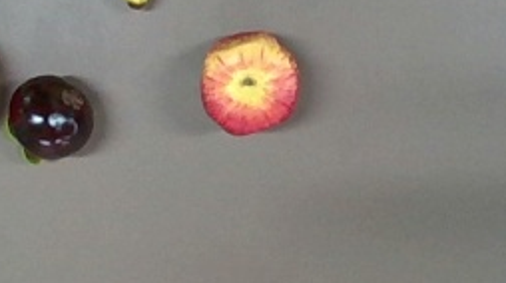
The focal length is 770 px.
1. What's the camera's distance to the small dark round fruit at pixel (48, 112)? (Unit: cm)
About 53.4 cm from the camera.
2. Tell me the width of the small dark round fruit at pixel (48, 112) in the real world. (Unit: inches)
Around 2.3 in, I'd say.
